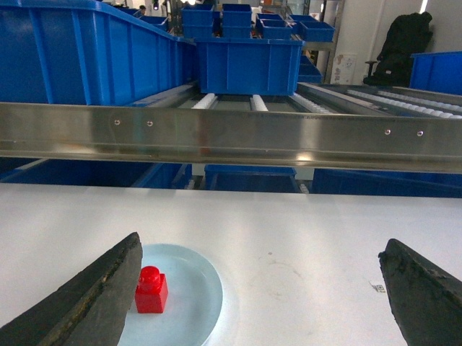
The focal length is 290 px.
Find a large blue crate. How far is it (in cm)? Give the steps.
Location: (229, 68)
Edge pixels: (199, 65), (298, 67)
Size in pixels = √((298 − 199)² + (67 − 65)²) = 99 px
True size ≈ 32.4 cm
Depth = focal length × true size / size in pixels = 290 × 32.4 / 99 = 94.9 cm
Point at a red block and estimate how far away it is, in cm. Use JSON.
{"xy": [151, 293], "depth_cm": 33.6}
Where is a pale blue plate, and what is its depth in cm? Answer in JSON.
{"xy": [188, 320], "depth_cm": 34.8}
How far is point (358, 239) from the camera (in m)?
0.493
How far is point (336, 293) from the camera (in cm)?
39.1
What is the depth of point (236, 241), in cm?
47.7
